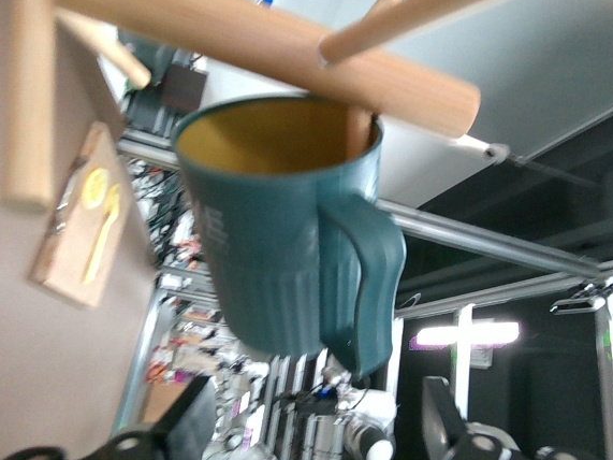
* **hand lateral shift for the handle at (361, 348) (centimetres; use signs: + is right):** 1.6
* **gripper lateral delta to the cup (centimetres; use signs: + is right):** -0.6
* **distance from camera to the handle at (361, 348) (centimetres):** 15.7
